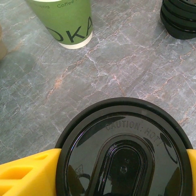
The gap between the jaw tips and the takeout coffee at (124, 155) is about 0.009 m.
